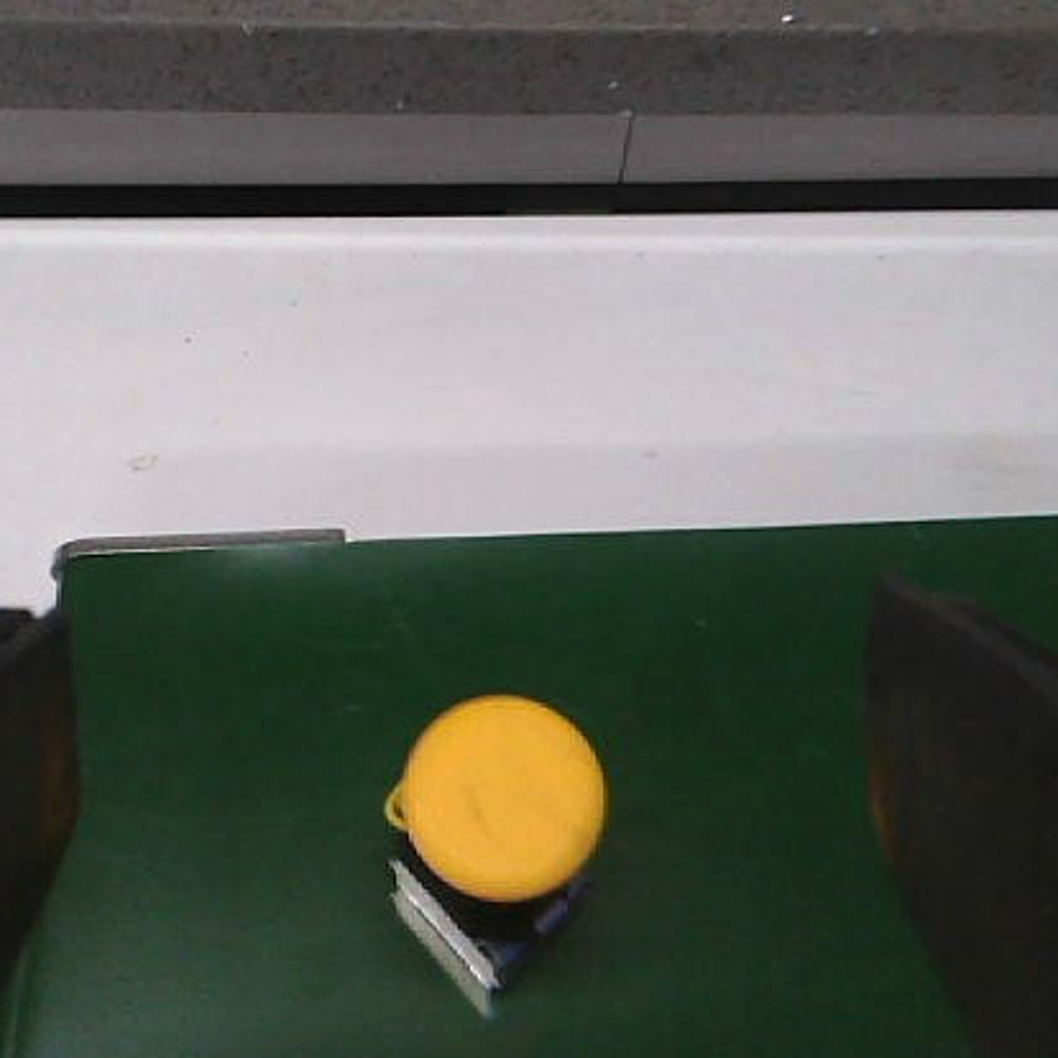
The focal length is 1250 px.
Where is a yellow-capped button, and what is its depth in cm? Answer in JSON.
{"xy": [502, 796], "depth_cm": 24.8}
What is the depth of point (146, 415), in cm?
45.3
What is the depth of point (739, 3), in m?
0.442
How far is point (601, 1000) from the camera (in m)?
0.284
